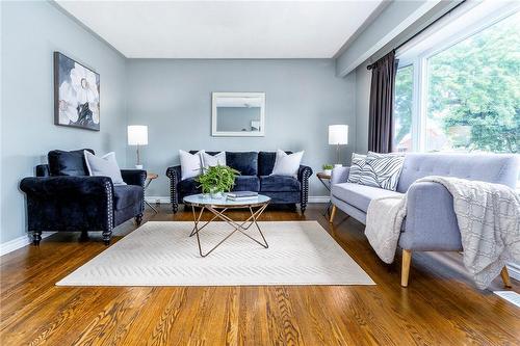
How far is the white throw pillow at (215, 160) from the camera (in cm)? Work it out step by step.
Edges: (201, 160), (226, 160)
Actual size ≈ 39.0 cm
Size in the image = 226 - 201 = 25 px
Focal length ≈ 310 px
Depth = focal length * actual size / size in the image = 310 * 39.0 / 25 = 483.6 cm
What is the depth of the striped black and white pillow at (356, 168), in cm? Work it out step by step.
Edges: (359, 153), (354, 183)
Actual size ≈ 37.4 cm
Size in the image = sqrt((359 - 354)^2 + (183 - 153)^2) = 30 px
Depth = focal length * actual size / size in the image = 310 * 37.4 / 30 = 386.5 cm
